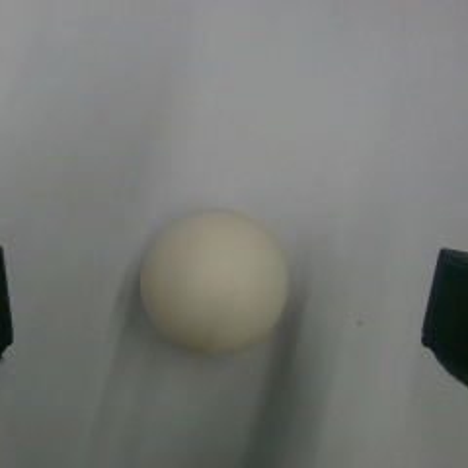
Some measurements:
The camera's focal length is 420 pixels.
1. Do you know how wide the cream smooth ball is in cm?
A gripper closing on the cream smooth ball needs an opening of about 4 cm.
2. Please tell me the depth of the cream smooth ball as seen from the camera. I need it in cm.
Relative to the camera, the cream smooth ball sits at a depth of 11 cm.
